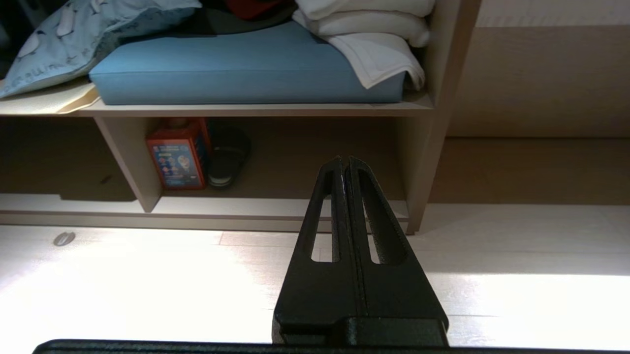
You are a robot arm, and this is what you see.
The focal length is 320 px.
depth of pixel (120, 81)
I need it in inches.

28.4 in

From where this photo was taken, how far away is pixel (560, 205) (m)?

1.035 m

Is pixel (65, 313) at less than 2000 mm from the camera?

Yes

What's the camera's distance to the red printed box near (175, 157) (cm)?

96.7 cm

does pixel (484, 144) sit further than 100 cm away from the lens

Yes

